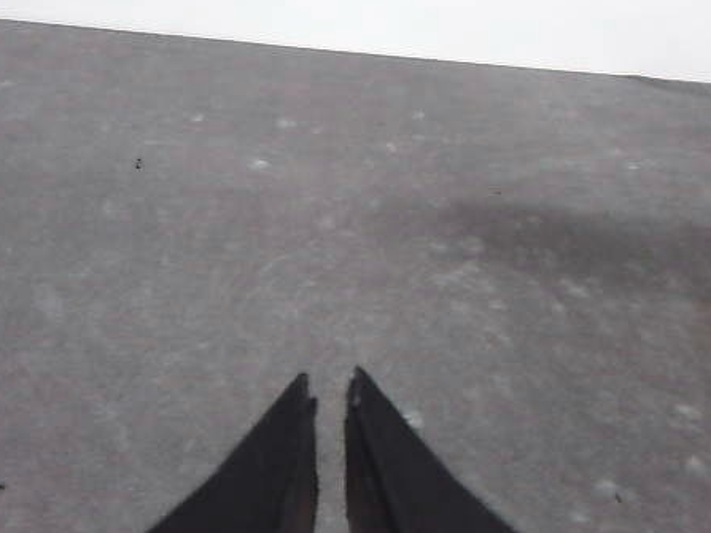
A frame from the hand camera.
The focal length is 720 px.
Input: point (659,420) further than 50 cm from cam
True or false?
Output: false
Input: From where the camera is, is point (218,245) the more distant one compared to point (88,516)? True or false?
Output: true
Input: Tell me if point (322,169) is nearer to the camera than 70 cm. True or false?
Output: true
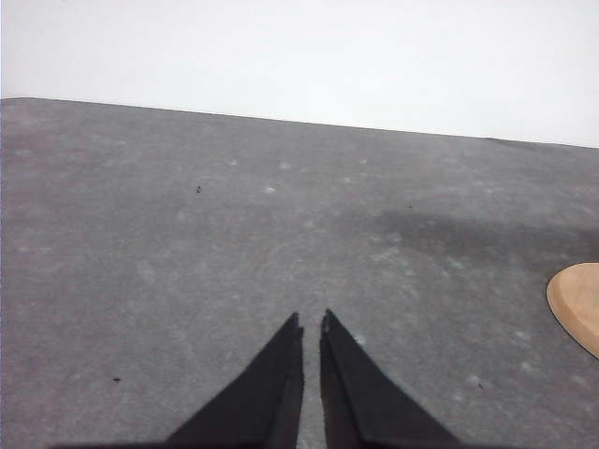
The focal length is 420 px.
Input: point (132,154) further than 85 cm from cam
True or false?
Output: false
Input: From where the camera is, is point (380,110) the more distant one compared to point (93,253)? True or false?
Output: true
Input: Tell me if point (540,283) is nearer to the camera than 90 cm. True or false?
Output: true
